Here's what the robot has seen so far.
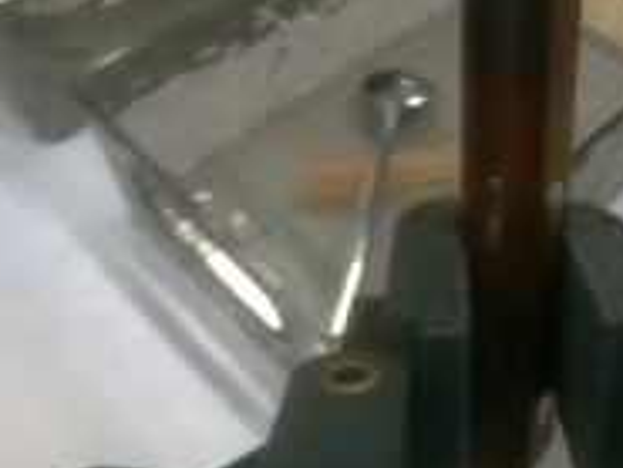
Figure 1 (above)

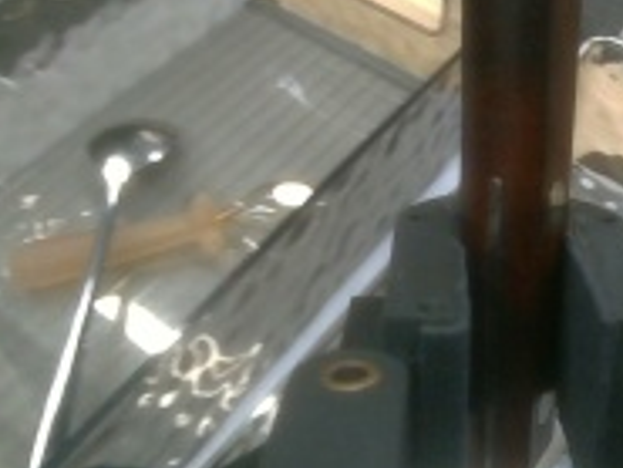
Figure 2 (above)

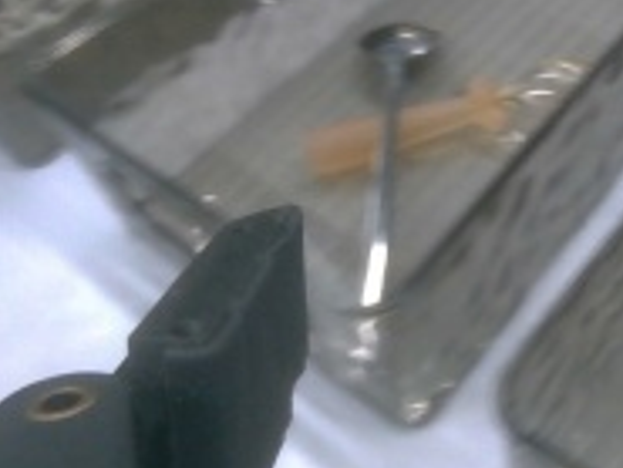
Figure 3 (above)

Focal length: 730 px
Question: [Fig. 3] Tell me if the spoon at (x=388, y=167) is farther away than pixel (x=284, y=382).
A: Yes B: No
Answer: A

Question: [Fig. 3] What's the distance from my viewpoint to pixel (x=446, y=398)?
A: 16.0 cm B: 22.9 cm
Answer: B

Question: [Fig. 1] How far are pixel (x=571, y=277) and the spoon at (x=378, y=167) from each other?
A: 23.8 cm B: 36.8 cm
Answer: A

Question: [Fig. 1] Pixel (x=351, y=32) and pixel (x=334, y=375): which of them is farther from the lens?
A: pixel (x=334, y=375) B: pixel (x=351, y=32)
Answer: B

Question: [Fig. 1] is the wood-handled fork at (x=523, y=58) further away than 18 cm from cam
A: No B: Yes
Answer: A

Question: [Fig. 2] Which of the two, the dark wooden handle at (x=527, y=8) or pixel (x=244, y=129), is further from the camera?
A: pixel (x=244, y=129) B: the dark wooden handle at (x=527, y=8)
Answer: A

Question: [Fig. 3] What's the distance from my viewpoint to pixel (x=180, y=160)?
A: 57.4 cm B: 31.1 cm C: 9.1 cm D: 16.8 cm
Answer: B

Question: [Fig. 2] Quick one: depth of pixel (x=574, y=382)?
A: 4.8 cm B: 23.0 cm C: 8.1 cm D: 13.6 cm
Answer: C

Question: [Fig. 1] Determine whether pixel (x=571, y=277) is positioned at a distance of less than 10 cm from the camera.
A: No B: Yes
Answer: B

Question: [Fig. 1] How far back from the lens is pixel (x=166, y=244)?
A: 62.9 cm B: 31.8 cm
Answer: B

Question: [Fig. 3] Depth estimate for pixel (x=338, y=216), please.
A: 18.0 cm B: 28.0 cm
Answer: B

